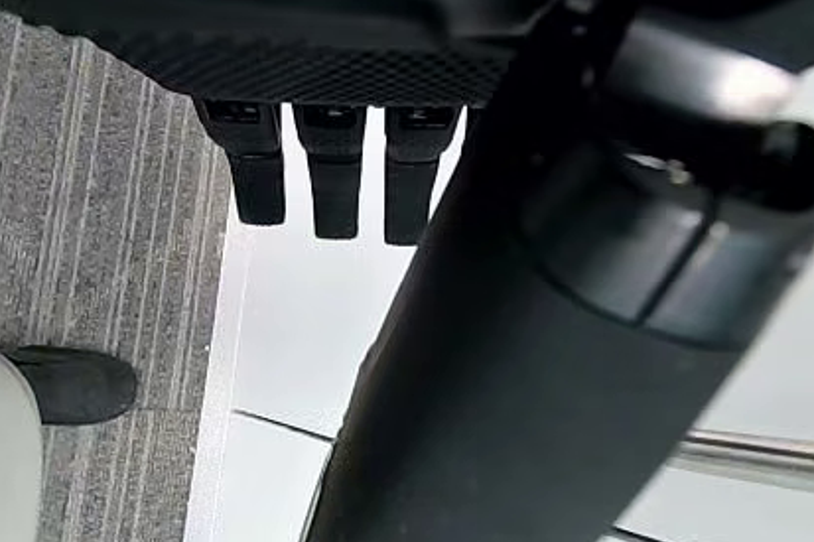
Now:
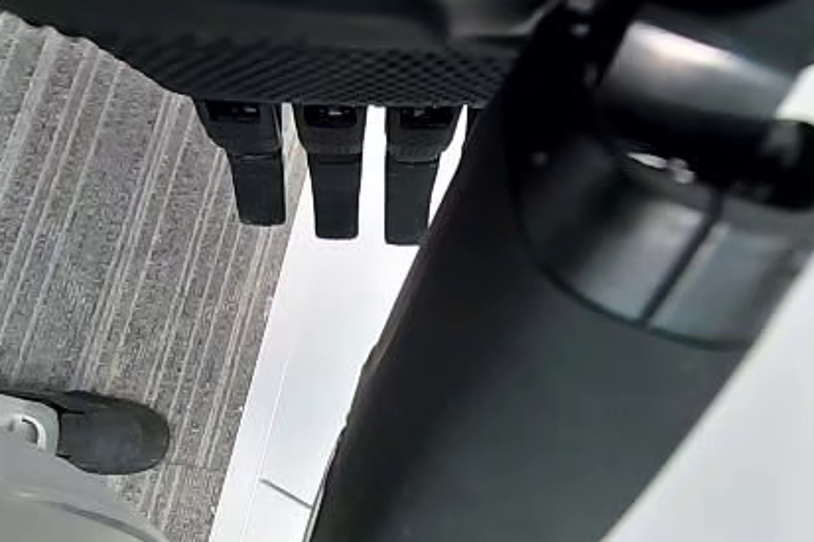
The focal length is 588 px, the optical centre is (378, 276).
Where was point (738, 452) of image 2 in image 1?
hidden
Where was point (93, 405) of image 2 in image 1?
[51, 357]
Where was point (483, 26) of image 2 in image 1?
on the gripper
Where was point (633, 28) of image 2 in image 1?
on the gripper
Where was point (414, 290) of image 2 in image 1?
on the gripper
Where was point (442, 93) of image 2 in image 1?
on the gripper
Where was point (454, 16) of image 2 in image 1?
on the gripper
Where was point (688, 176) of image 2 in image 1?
on the gripper
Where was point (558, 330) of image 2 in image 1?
on the gripper
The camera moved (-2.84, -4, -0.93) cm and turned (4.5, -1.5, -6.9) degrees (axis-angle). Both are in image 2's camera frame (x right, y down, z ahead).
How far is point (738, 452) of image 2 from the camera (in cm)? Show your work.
Match in image 1: hidden, so can't triangulate
Depth by eye ≈ 19.9 cm
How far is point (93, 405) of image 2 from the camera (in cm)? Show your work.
Match in image 1: (51, 357)
Lens distortion: small
With the camera's turn undone = (51, 357) rotated by (-4.5, 1.5, 6.9) degrees = (57, 364)
Shift in y = 364 − 405 = -41 px
Pixels from centre = 364 − 276 = 88 px
Depth = (focal length × move down − pixels from centre × move ahead) / shift = (588 × (-4) − 88 × (-0.93)) / (-41) = (-2352 − (-81.84)) / (-41) = -2270.16 / (-41) = 55.4 cm
